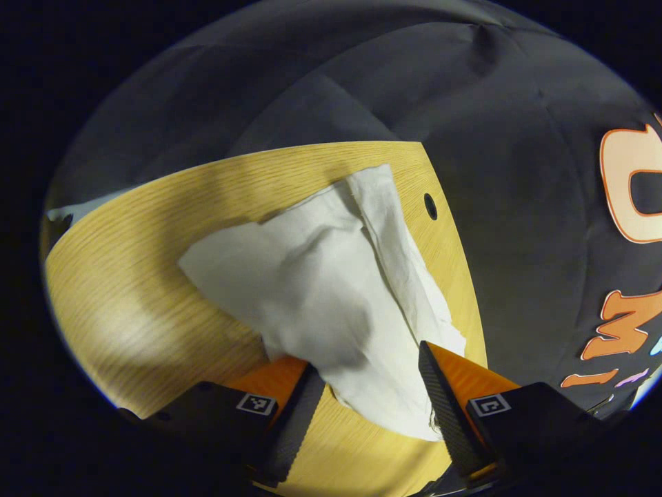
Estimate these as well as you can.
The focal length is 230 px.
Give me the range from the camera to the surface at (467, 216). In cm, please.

46.4 centimetres

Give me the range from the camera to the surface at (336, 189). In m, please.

0.190 metres

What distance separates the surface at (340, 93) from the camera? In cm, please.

32.5 centimetres

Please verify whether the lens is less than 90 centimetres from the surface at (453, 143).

yes

